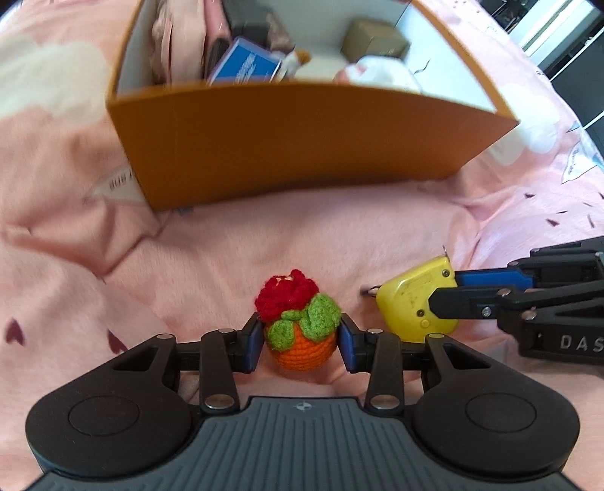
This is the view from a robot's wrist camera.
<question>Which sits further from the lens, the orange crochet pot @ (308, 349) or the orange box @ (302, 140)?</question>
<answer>orange box</answer>
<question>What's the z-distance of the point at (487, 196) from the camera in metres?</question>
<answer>0.283</answer>
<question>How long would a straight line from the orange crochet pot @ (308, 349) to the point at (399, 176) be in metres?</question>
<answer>0.206</answer>
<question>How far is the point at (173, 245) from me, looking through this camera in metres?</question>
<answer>0.191</answer>
